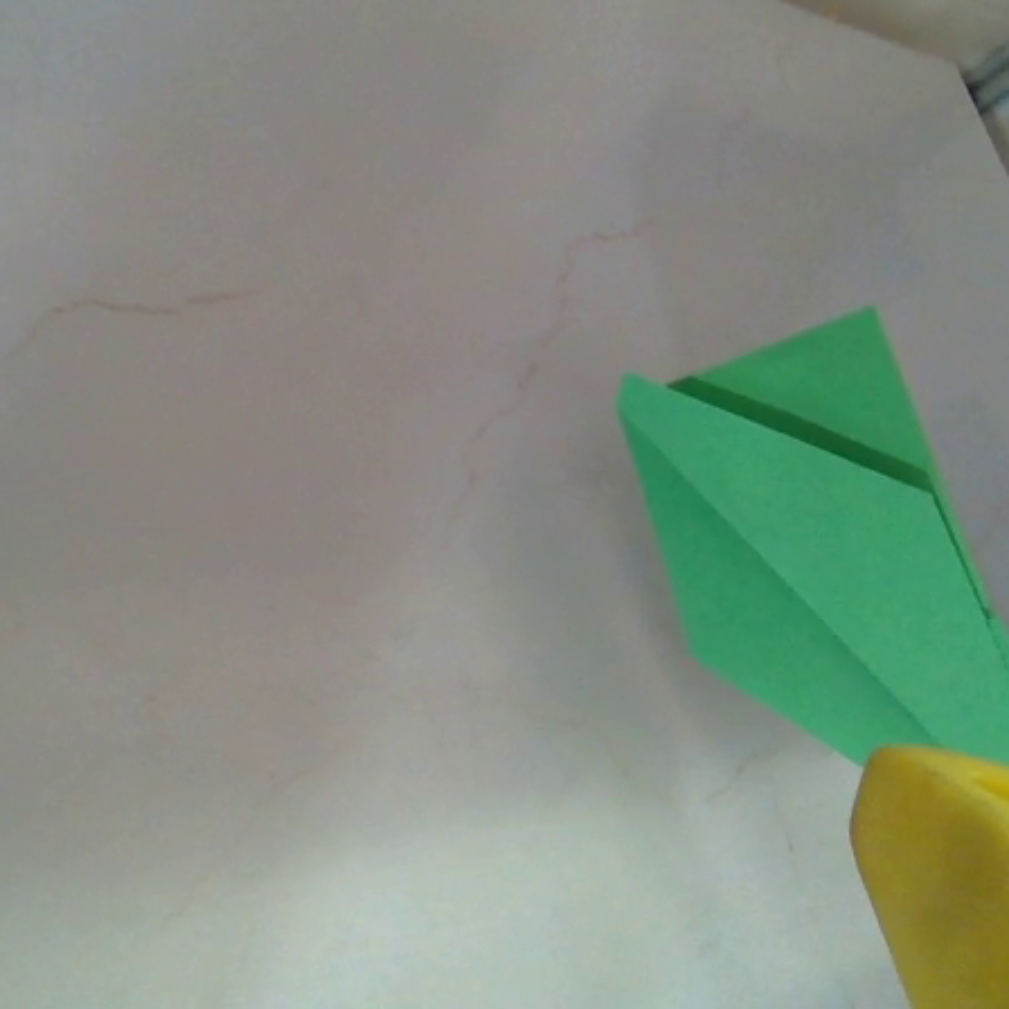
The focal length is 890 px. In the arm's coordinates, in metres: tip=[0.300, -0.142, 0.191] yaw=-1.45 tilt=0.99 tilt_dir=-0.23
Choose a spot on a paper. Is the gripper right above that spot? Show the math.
Paper: at (829, 591)
Where the gripper would land: (104, 863)
Offset right in the picture ~ 0.196 m
Offset up in the picture ~ 0.077 m
Picture right, in the arm's axes = (cos(yaw), sin(yaw)) = (cos(-1.45), sin(-1.45)) = (0.121, -0.993)
Picture up, in the arm's axes = (-sin(yaw), cos(yaw)) = (0.993, 0.121)
Move = offset right * picture right + offset up * picture up = 0.196 * (0.121, -0.993) + 0.077 * (0.993, 0.121) = (0.100, -0.185) m
Goal = tip + move = (0.300, -0.142) + (0.100, -0.185) = (0.400, -0.327) m
Distance to move = sqrt(0.100**2 + (-0.185)**2) = 0.210 m
Lined up (within 0.02 m)? 0.210 >= 0.02, so no
